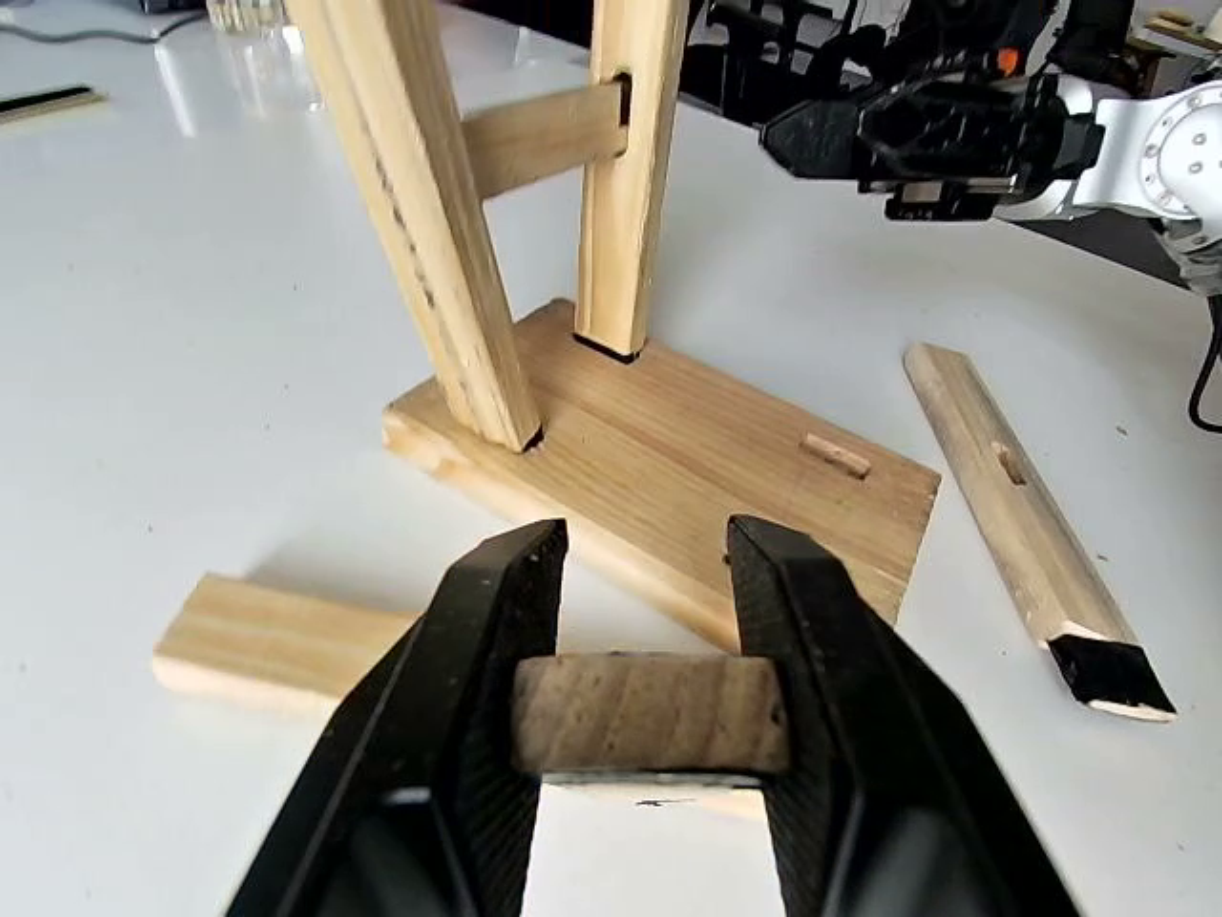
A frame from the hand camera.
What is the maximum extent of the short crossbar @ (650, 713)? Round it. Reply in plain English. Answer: The actual length of the short crossbar @ (650, 713) is close to 0.03 m.
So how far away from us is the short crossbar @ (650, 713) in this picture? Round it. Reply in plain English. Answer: Measured from the camera, the short crossbar @ (650, 713) is 0.07 m away.
